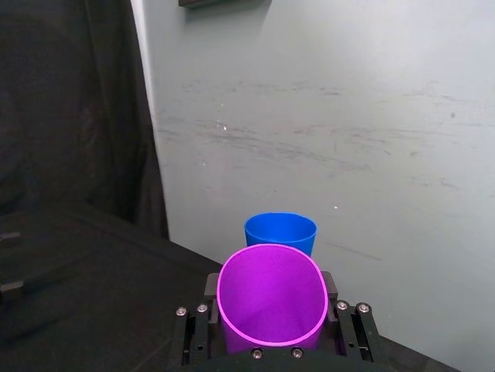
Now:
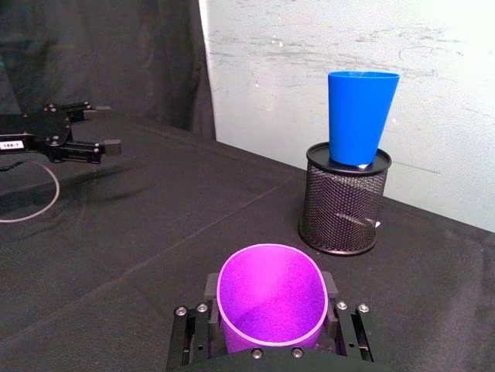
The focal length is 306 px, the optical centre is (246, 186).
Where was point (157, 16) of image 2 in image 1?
[100, 99]
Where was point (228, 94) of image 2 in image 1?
[176, 171]
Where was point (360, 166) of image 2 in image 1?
hidden
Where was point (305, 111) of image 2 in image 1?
[251, 193]
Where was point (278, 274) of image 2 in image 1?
moved
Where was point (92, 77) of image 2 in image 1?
[24, 163]
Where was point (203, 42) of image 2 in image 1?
[150, 120]
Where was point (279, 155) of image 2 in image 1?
[229, 234]
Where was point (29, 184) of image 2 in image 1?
out of view
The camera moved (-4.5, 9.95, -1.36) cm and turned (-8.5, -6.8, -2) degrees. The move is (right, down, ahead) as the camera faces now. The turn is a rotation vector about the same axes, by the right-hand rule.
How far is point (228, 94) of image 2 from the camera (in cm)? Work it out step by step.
In image 1: (176, 171)
Lens distortion: small
Corrected for the turn = (176, 171) rotated by (8.5, 6.8, 2) degrees = (214, 124)
Parallax in y = 124 − 94 = 30 px
Pixels from centre = 124 − 186 = -62 px
Depth = (focal length × move down − pixels from centre × move ahead) ÷ parallax = (306 × 9.95 − (-62) × (-1.36)) ÷ 30 = (3044.7 − 84.32) ÷ 30 = 2960.38 ÷ 30 = 98.7 cm
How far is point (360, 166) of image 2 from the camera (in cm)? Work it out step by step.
In image 1: hidden, so can't triangulate
Depth by eye ≈ 29.5 cm
